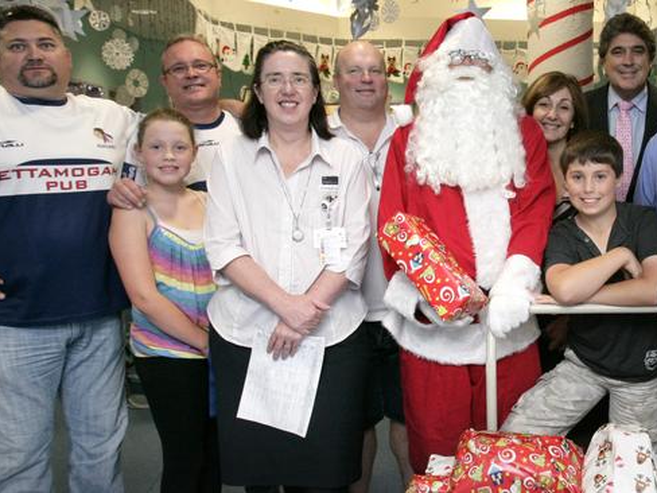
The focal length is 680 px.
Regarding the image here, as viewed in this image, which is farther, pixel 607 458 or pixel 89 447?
pixel 89 447

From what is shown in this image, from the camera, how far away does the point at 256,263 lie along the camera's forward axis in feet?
7.58

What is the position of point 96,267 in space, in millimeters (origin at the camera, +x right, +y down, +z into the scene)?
(-880, 79, 2633)

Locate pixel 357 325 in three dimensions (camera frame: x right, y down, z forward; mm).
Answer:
(104, 282, 2424)

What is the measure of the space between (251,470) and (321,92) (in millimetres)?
1391

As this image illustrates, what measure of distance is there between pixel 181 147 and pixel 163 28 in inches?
101

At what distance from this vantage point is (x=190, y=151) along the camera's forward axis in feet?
8.60

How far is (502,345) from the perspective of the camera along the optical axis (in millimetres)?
2431

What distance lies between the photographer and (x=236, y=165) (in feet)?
7.85

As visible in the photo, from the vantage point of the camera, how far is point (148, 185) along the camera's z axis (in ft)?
8.63

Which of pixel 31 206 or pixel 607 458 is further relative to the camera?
pixel 31 206

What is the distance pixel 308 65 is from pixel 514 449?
1.45 metres

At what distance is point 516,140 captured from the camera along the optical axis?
261 centimetres

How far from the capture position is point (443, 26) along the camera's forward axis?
9.38 feet

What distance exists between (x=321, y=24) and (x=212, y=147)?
4.77 metres

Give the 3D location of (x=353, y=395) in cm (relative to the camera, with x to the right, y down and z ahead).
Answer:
(9, 53, 240)

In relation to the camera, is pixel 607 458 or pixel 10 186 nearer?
pixel 607 458

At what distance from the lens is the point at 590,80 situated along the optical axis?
15.5ft

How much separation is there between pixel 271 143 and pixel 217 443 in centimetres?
118

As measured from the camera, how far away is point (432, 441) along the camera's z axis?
8.16 ft

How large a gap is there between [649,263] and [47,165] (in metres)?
2.12
